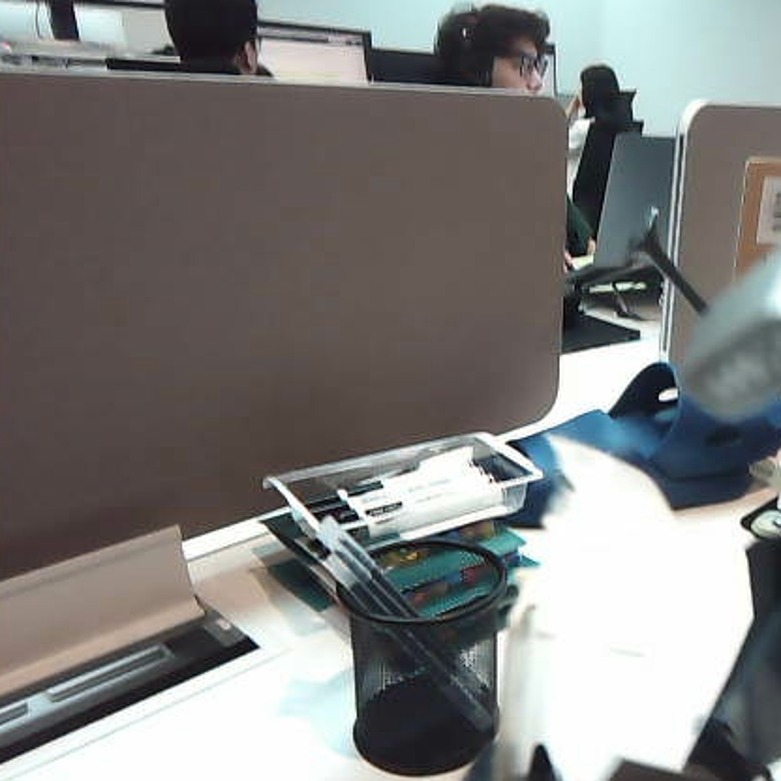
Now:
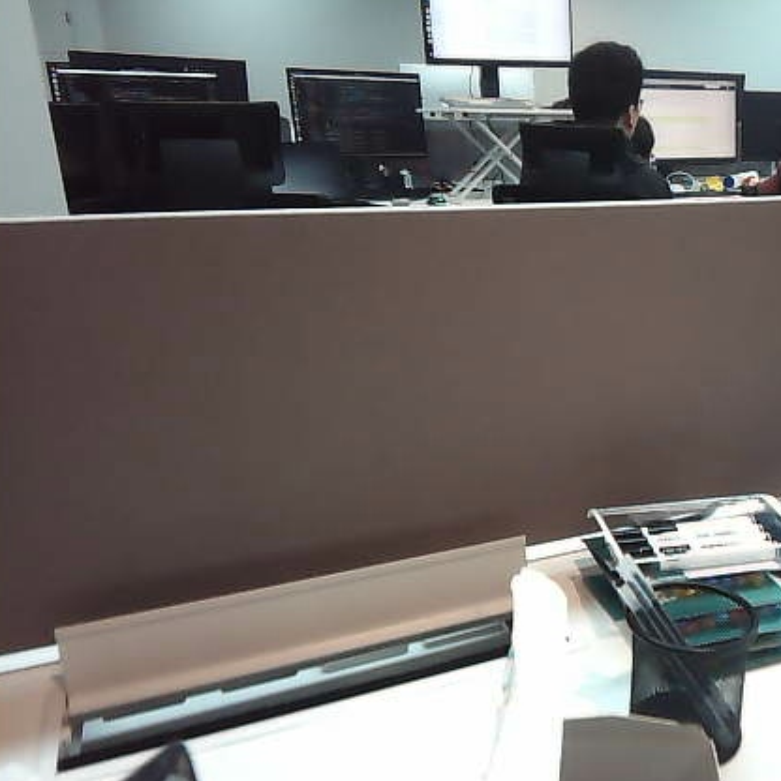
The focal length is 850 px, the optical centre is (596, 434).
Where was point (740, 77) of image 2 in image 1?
[366, 34]
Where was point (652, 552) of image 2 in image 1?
[357, 517]
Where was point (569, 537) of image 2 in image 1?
[240, 522]
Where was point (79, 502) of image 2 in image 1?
out of view
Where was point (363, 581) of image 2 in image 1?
out of view
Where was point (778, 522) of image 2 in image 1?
[500, 461]
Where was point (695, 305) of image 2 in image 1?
[368, 218]
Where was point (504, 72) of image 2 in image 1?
[82, 13]
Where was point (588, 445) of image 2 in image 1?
[252, 401]
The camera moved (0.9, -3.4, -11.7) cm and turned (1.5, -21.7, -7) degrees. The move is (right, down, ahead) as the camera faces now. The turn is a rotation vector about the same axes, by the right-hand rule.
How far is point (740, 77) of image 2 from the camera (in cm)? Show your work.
Same point in image 1: (366, 34)
Lens distortion: small
Without the rotation = (366, 34) rotated by (-1.5, 21.7, 7) degrees = (741, 63)
Shift in y = 63 - 77 = -14 px
Pixels from centre = 63 - 434 = -371 px
Depth = (focal length * move down - pixels from centre * move ahead) / shift = (850 * (-3.4) - (-371) * (-11.7)) / (-14) = (-2890 - 4340.7) / (-14) = -7230.7 / (-14) = 516.5 cm
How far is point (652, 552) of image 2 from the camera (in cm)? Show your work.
Same point in image 1: (357, 517)
Lens distortion: small
Without the rotation = (357, 517) rotated by (-1.5, 21.7, 7) degrees = (675, 527)
Shift in y = 527 - 552 = -25 px
Pixels from centre = 527 - 434 = 93 px
Depth = (focal length * move down - pixels from centre * move ahead) / shift = (850 * (-3.4) - 93 * (-11.7)) / (-25) = (-2890 - (-1088.1)) / (-25) = -1801.9 / (-25) = 72.1 cm
